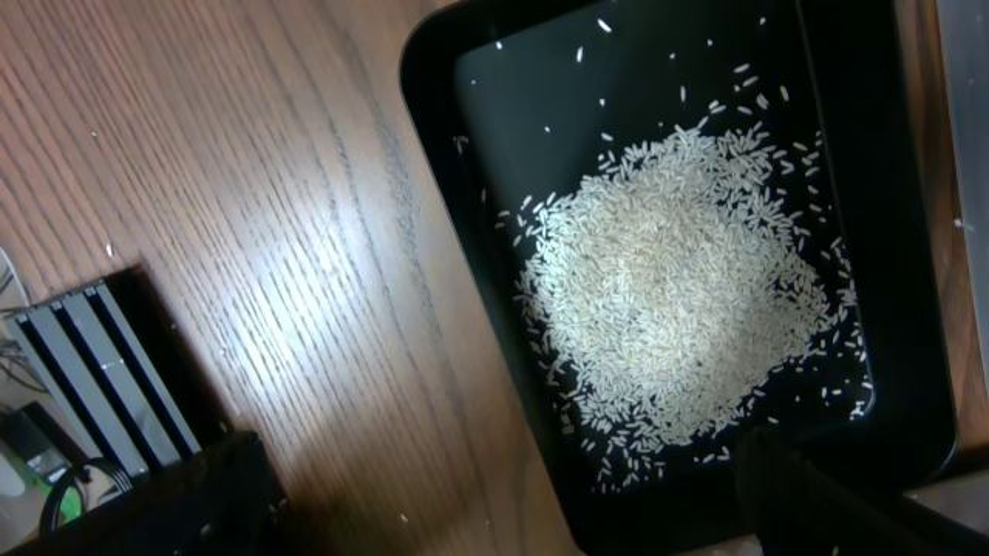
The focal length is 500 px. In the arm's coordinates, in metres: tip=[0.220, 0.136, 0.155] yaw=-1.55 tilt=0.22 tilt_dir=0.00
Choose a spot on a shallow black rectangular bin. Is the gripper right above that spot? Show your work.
Shallow black rectangular bin: pixel (499, 91)
Where the gripper would land: (494, 270)
Error right in the picture ≈ 0.001 m
Error up in the picture ≈ 0.084 m
Picture right, in the arm's axes = (cos(yaw), sin(yaw)) = (cos(-1.55), sin(-1.55)) = (0.021, -1.000)
Picture up, in the arm's axes = (-sin(yaw), cos(yaw)) = (1.000, 0.021)
Move = error right × picture right + error up × picture up = 0.001 × (0.021, -1.000) + 0.084 × (1.000, 0.021) = (0.084, 0.001) m
Target = tip + move = (0.220, 0.136) + (0.084, 0.001) = (0.304, 0.137) m
Distance to move = √(0.084² + 0.001²) = 0.084 m
Lined up (within 0.02 m)? 0.084 ≥ 0.02, so no
